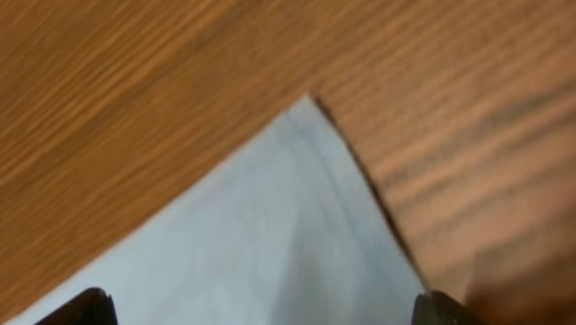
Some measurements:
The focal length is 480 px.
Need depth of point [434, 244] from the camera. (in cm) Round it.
roughly 14 cm
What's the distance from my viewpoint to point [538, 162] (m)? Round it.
roughly 0.13 m
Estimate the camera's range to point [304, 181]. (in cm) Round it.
roughly 16 cm
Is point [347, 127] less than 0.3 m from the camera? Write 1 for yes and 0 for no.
1
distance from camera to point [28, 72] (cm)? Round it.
roughly 23 cm
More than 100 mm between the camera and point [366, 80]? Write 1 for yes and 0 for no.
1
